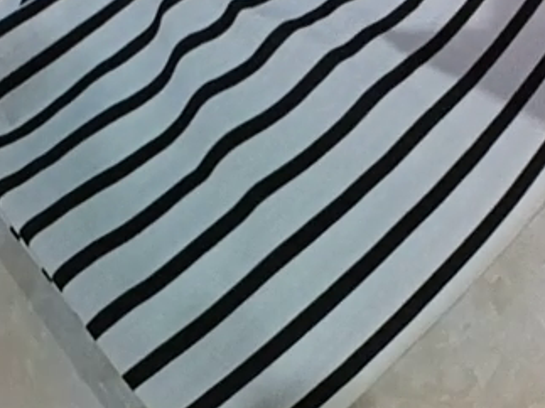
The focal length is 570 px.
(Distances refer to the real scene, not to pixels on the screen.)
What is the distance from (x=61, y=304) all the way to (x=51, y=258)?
0.072 ft

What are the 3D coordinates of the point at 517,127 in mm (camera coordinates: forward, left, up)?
(188, -86, 27)

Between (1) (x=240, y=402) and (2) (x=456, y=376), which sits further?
(2) (x=456, y=376)

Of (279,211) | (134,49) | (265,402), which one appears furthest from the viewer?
(134,49)

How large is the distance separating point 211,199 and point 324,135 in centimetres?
4.2

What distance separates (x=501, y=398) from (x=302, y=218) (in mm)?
92

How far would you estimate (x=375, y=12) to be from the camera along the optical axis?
0.675 ft

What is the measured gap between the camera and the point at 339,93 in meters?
0.189

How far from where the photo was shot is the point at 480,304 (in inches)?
7.35

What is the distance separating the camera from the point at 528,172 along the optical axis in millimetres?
181

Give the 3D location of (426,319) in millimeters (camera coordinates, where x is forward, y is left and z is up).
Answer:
(164, -46, -33)

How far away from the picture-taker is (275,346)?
156mm

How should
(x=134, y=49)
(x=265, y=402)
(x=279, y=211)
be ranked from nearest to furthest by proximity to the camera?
(x=265, y=402) → (x=279, y=211) → (x=134, y=49)

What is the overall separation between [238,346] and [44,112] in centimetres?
10.4

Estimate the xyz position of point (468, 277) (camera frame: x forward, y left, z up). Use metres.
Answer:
(0.169, -0.060, -0.022)

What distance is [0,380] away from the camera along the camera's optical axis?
6.61 inches

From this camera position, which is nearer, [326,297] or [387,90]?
[326,297]

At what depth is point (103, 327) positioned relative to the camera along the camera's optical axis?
0.157m

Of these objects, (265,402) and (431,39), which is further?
(431,39)

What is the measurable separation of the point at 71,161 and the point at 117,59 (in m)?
0.042

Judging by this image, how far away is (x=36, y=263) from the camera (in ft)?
0.537

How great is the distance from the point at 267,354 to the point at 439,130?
9.2cm

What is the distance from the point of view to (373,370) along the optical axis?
159 mm
